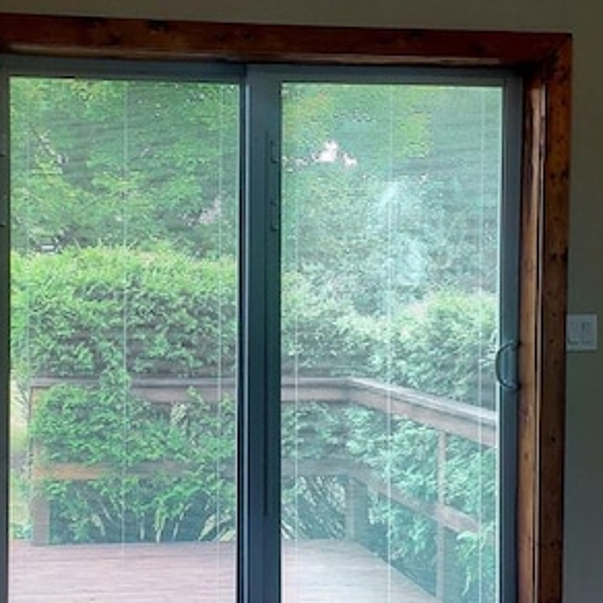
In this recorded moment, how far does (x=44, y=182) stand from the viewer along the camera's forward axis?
134 inches

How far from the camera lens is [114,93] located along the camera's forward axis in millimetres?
3457

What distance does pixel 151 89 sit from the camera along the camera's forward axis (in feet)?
11.4

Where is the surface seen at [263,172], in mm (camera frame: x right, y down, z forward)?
(-125, -414, 3546)

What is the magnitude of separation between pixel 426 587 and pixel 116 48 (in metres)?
2.02

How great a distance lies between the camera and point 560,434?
3689 mm

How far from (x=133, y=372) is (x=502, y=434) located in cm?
126

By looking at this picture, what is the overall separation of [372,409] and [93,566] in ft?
3.38

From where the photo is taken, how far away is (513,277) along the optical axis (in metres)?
3.78

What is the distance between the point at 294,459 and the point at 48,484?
2.60 ft

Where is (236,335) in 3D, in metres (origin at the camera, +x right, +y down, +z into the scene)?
(-0.21, 0.11, 3.58)

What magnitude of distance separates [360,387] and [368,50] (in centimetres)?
108

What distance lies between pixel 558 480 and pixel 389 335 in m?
0.72

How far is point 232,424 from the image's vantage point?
3.58 meters

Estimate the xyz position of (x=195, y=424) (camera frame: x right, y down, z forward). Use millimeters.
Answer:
(-344, 395, 3545)

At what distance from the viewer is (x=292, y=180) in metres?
3.58

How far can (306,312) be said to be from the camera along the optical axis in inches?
142

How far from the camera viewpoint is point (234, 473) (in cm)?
358
